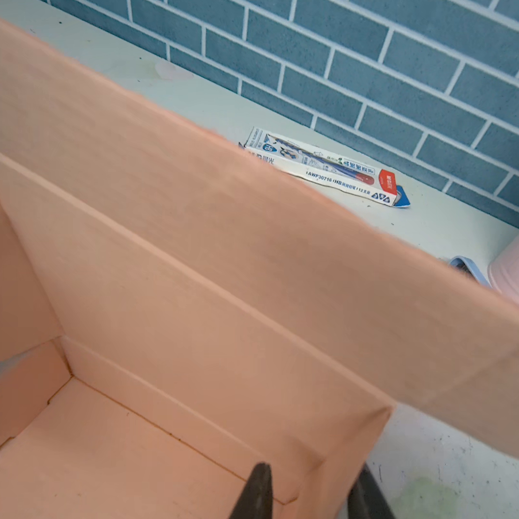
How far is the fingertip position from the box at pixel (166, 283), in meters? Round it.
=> Around 0.06 meters, I'd say.
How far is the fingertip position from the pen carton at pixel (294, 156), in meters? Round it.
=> Around 0.35 meters, I'd say.
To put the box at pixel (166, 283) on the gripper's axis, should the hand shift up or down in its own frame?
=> Shift up.
